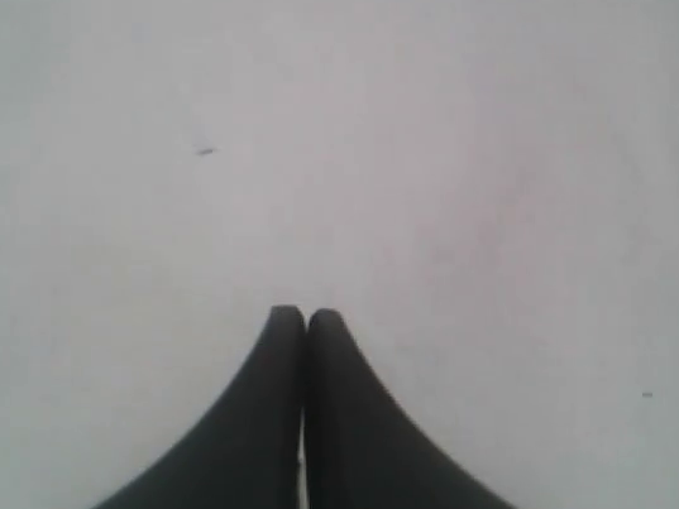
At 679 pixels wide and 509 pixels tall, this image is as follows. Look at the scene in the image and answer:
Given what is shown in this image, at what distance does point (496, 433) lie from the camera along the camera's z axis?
251 millimetres

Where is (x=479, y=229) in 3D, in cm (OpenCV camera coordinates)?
(5.4, -1.0, 24.3)

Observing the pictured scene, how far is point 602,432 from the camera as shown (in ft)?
0.853

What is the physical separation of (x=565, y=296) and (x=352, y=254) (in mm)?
89

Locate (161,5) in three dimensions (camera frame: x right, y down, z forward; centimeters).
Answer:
(-6.1, -8.5, 20.8)

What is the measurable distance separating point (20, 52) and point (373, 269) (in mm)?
142

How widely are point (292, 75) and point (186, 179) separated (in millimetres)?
53

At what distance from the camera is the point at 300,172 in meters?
0.224

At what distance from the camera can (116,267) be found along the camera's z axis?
8.32 inches

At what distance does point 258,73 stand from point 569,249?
140 mm

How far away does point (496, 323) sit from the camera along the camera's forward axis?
24.8cm

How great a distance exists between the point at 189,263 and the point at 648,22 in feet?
0.674

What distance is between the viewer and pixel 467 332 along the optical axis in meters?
0.245

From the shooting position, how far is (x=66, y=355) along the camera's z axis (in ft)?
0.687

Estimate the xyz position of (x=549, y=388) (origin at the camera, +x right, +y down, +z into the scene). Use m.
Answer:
(0.083, 0.053, 0.255)

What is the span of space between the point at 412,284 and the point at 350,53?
0.089 m

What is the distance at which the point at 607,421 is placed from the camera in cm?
26.0

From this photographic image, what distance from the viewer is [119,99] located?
8.15 inches
